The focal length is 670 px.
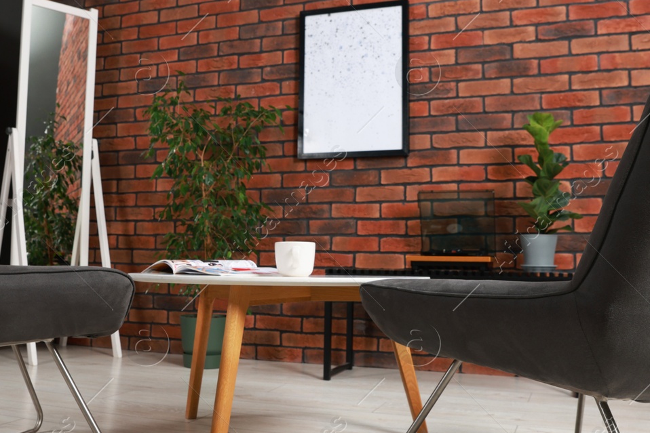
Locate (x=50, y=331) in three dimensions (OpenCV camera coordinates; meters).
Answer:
(-0.51, 0.21, 1.21)

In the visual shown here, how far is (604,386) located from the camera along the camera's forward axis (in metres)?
0.89

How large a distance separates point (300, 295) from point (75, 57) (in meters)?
2.42

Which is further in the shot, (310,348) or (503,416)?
(310,348)

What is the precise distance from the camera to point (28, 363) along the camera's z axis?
2.76 meters

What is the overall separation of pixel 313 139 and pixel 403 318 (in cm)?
209

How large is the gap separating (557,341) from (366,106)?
2.25 meters

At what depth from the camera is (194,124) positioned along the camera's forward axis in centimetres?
302

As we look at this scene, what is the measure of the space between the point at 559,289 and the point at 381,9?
2397 mm

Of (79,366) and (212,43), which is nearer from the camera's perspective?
(79,366)

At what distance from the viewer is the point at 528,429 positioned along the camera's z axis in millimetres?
1896

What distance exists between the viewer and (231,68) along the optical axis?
334 cm

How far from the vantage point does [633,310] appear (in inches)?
33.9

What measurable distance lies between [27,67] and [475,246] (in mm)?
2210

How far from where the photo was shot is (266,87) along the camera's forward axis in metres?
3.26

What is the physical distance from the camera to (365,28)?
3.09 m

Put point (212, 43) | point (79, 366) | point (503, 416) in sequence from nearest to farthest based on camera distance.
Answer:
point (503, 416) < point (79, 366) < point (212, 43)

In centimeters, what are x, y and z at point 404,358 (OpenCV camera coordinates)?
(20, 36, 172)

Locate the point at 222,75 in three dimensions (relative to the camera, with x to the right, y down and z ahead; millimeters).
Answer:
(-522, -714, 3355)

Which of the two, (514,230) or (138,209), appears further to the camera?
(138,209)

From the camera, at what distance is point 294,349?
10.2 feet

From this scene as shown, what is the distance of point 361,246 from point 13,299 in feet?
6.73

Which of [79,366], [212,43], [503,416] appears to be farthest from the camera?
[212,43]
